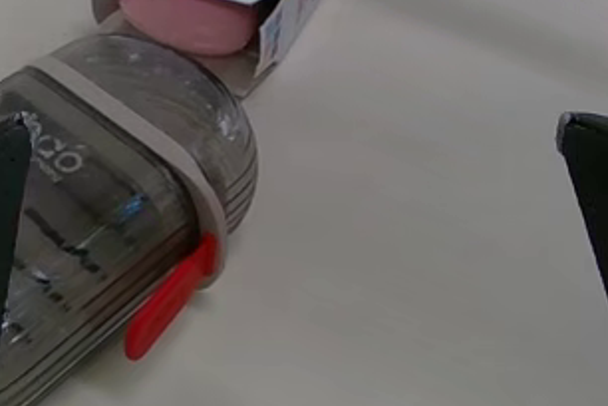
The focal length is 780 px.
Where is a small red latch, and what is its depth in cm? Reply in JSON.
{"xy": [153, 317], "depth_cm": 18.0}
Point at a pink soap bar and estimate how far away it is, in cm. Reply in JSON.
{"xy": [205, 26], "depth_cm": 26.1}
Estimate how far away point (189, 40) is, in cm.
26.3
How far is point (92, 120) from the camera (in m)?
0.197
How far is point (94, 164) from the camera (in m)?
0.187
